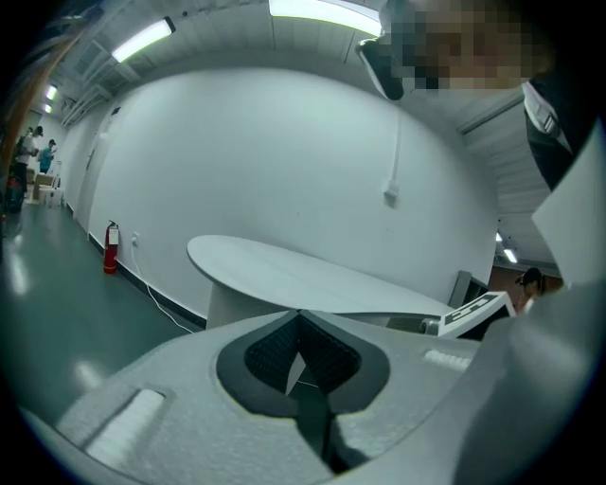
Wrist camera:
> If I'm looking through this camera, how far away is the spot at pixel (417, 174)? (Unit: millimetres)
846 millimeters.
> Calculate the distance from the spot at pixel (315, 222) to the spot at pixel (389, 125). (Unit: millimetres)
986 millimeters.
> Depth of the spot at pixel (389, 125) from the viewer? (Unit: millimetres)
826 millimeters.
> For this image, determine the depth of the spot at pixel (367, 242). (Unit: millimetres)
835 millimeters.
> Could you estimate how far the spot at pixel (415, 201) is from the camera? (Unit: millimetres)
849 millimeters.
